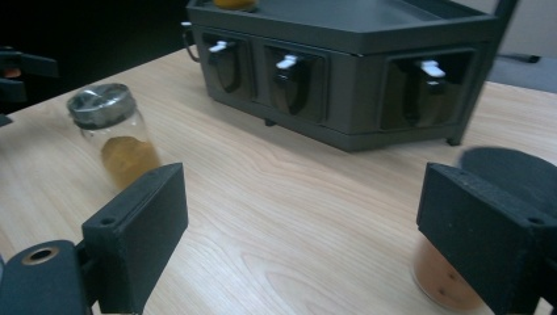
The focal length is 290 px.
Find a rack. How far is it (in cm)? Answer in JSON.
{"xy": [355, 72], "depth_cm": 26.3}
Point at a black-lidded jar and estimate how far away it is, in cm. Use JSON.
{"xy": [499, 172], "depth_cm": 15.9}
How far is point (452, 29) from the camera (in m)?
0.243
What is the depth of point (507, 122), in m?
0.366
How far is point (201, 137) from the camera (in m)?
0.384
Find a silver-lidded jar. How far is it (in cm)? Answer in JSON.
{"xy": [117, 134], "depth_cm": 26.9}
